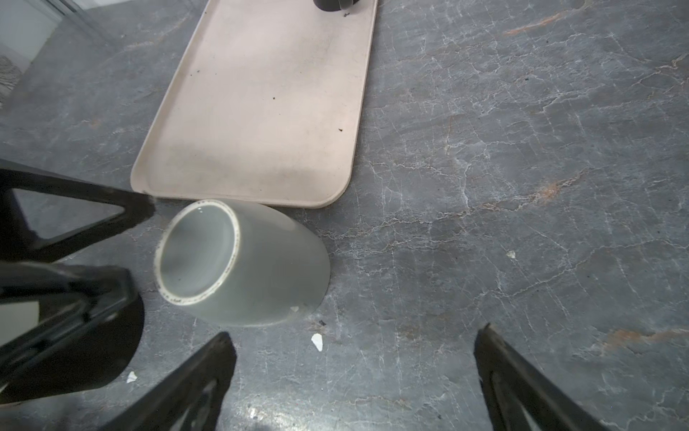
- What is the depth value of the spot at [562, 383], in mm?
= 156
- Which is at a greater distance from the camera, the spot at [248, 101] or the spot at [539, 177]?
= spot at [248, 101]
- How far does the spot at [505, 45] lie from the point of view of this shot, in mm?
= 249
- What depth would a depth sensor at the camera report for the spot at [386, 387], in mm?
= 176
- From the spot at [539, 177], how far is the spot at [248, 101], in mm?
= 314
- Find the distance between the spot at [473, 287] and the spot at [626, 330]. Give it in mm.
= 92
